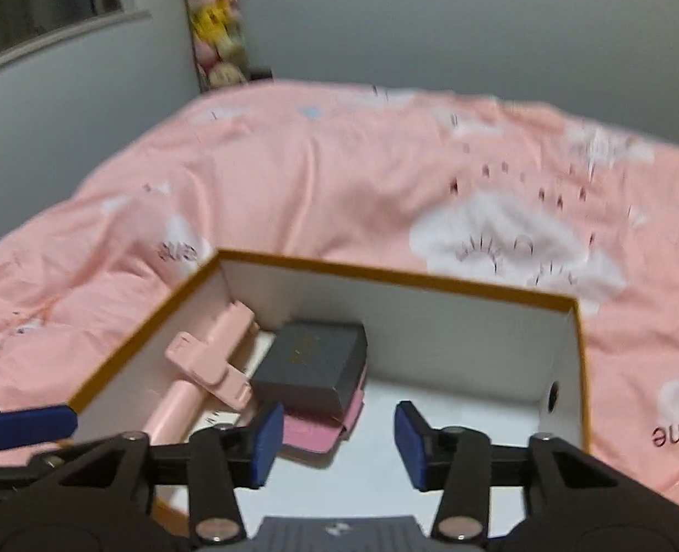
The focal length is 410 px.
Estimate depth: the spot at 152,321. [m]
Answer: 0.282 m
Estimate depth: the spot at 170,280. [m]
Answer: 0.408 m
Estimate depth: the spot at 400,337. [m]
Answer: 0.326 m
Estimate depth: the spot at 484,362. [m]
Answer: 0.307 m
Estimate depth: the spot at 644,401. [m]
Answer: 0.273 m
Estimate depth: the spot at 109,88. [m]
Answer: 1.423 m
